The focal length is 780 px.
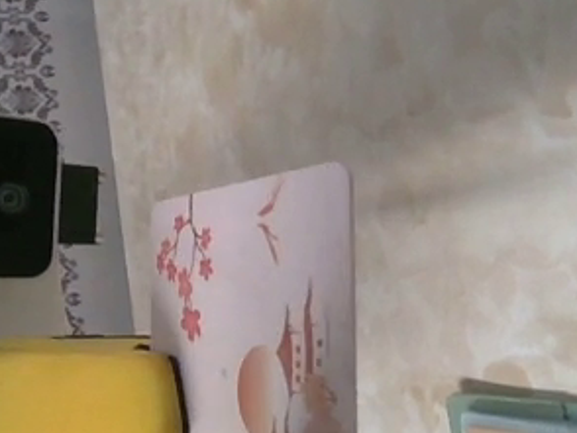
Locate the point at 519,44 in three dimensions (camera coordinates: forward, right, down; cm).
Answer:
(25.8, 7.8, -5.8)

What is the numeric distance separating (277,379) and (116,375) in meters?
0.04

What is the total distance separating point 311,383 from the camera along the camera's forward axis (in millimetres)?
95

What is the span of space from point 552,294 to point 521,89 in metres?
0.07

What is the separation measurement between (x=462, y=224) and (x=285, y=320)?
0.21m

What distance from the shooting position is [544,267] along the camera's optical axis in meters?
0.26

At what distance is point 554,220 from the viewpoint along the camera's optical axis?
252mm

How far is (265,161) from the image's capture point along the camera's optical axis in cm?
44.6

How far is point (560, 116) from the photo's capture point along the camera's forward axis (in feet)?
0.81

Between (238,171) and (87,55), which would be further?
(87,55)

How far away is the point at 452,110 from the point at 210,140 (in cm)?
25.4

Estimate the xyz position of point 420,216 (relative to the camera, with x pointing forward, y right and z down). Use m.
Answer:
(0.318, 0.055, 0.000)

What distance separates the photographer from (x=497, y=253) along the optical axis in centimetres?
27.9

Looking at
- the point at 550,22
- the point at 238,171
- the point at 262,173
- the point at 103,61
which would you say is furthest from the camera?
the point at 103,61

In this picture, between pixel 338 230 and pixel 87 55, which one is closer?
pixel 338 230

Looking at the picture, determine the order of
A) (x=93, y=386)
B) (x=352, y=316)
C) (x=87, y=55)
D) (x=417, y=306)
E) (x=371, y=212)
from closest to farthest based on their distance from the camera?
1. (x=352, y=316)
2. (x=93, y=386)
3. (x=417, y=306)
4. (x=371, y=212)
5. (x=87, y=55)

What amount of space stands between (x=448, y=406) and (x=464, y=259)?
0.06m

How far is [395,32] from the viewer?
12.63 inches

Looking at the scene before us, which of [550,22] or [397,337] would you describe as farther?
[397,337]

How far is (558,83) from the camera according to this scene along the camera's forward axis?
24.5cm

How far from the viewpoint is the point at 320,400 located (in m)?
0.09

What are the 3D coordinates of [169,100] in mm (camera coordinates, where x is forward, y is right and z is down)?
(588, -90, -88)

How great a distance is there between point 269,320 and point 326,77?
0.934 feet
